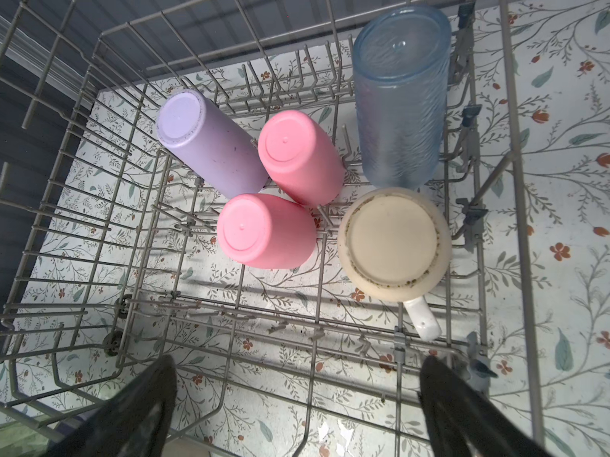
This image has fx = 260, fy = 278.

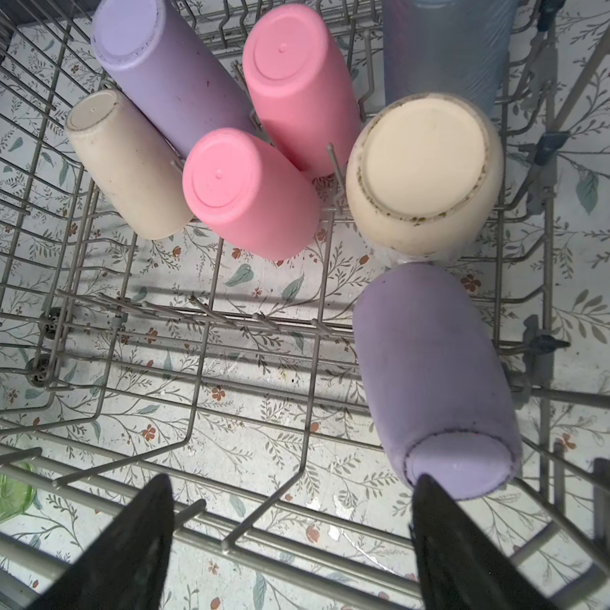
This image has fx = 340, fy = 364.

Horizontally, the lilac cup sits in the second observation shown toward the right.
